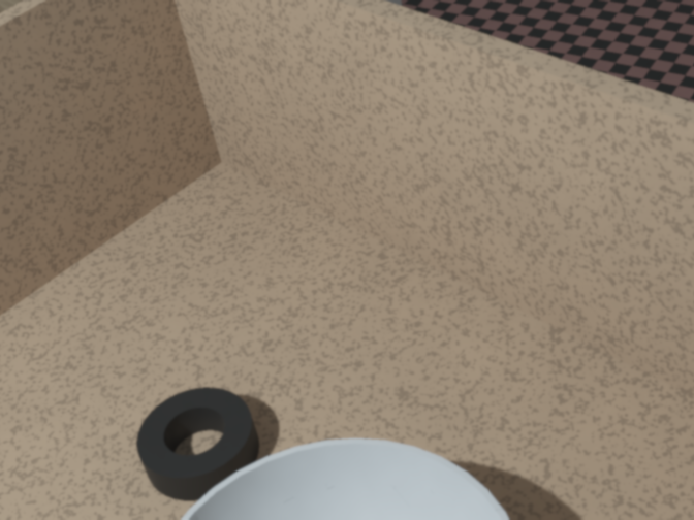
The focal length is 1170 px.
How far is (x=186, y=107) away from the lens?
775 millimetres

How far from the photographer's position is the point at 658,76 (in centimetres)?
199.5

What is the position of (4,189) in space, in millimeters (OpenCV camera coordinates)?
(-202, -42, 698)

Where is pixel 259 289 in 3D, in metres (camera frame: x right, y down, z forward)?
(-0.052, 0.018, 0.709)

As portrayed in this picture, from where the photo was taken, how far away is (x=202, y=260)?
2.423 feet

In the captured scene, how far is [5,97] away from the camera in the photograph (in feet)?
2.217

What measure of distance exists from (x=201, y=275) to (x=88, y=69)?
14.1cm

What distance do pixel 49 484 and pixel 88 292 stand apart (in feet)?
0.491

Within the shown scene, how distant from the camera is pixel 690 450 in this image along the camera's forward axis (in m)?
0.567

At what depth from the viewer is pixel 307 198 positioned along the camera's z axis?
76.0 centimetres

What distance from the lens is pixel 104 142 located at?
0.738 m

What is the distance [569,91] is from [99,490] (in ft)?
1.023

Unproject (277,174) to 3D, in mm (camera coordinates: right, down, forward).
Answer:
(-46, -56, 770)

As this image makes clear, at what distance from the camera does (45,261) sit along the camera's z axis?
740 mm

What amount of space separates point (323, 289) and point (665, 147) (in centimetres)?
25.5

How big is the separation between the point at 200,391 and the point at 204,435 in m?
0.024

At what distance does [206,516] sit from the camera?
0.525m
